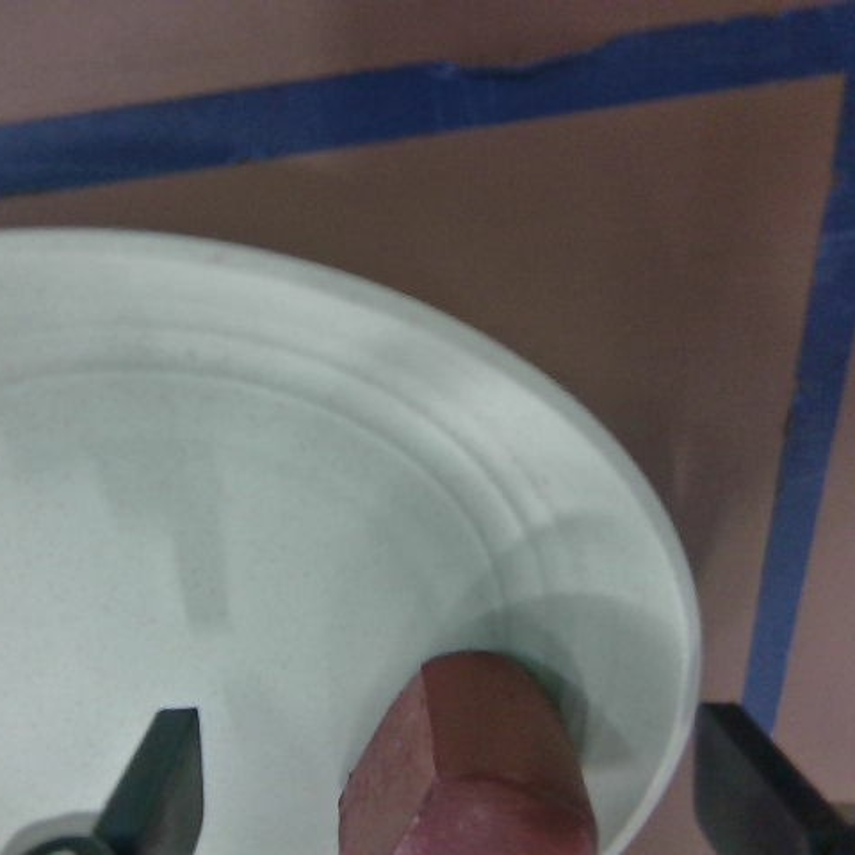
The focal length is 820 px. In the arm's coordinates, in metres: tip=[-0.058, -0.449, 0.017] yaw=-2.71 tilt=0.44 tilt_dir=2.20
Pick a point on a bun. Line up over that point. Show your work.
Bun: at (472, 757)
Going straight down, the gripper lands at: (442, 726)
Gap right in the image ≈ 0.002 m
Gap up in the image ≈ 0.009 m, after correcting for the viewing angle (in raw pixels, the point is below the landing spot)
Image right, in the arm's axes = (cos(yaw), sin(yaw)) = (cos(-2.71), sin(-2.71)) = (-0.908, -0.418)
Image up, in the arm's axes = (-sin(yaw), cos(yaw)) = (0.418, -0.908)
Move = gap right * image right + gap up * image up = 0.002 * (-0.908, -0.418) + 0.009 * (0.418, -0.908) = (0.002, -0.009) m
Goal = tip + move = (-0.058, -0.449) + (0.002, -0.009) = (-0.056, -0.458) m
Length of the move = sqrt(0.002^2 + (-0.009)^2) = 0.009 m
Already lined up (within 0.02 m)? 0.009 < 0.02, so yes
